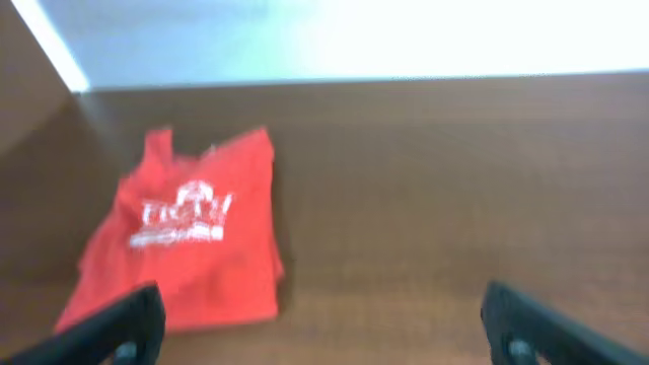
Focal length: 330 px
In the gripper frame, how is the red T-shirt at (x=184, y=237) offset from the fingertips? Left by 13.6cm, down by 11.5cm, forward by 19.0cm.
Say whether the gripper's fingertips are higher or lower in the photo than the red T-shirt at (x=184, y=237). Lower.
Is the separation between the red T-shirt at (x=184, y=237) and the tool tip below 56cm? Yes.
